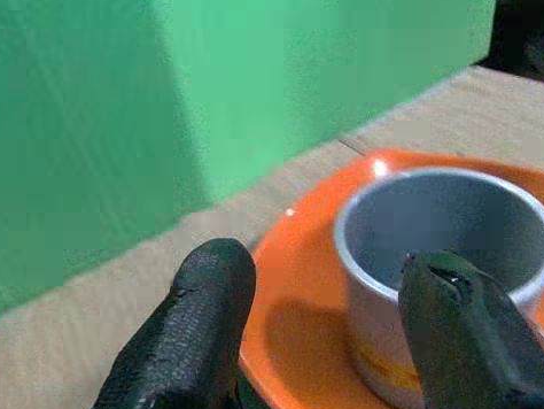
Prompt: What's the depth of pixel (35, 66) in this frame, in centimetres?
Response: Somewhere near 26.0 cm.

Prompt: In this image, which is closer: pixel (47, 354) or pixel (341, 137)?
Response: Pixel (47, 354) is in front.

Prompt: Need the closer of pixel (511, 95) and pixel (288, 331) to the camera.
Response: Going with pixel (288, 331).

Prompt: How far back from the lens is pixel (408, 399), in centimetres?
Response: About 19.3 cm.

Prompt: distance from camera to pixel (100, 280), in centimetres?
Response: 33.0 cm from the camera.

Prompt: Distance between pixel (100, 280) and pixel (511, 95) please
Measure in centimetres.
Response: roughly 41.8 cm

